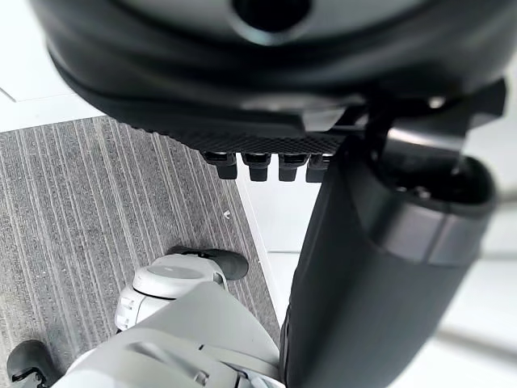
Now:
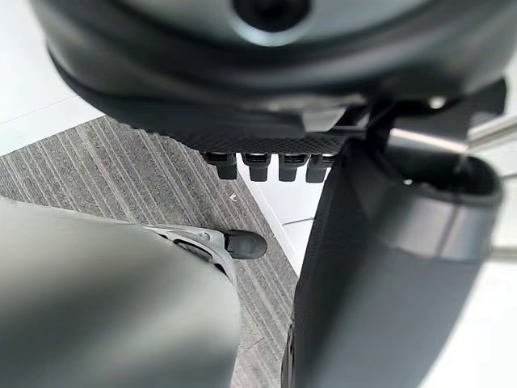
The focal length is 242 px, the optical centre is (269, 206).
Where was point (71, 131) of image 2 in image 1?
[87, 120]
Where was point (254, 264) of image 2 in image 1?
[232, 286]
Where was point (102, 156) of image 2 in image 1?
[111, 150]
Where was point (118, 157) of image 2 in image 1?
[125, 153]
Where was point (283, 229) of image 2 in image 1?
[268, 257]
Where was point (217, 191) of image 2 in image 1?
[212, 206]
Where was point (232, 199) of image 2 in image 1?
[225, 216]
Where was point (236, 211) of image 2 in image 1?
[226, 228]
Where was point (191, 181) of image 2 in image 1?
[190, 190]
